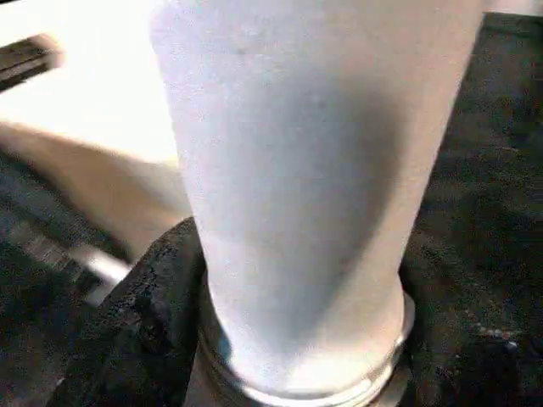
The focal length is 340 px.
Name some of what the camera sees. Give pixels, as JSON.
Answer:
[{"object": "leg", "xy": [305, 170]}]

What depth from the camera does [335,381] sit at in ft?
0.242
